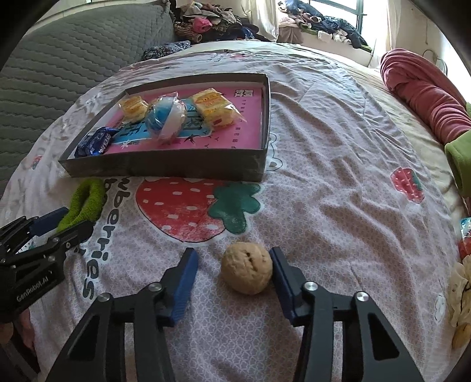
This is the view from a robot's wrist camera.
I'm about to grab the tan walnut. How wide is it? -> Approximately 0.029 meters
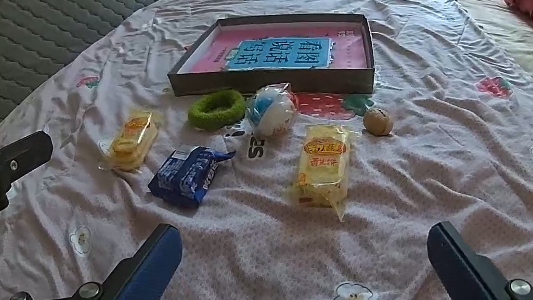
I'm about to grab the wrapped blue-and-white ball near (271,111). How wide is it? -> Approximately 0.052 meters
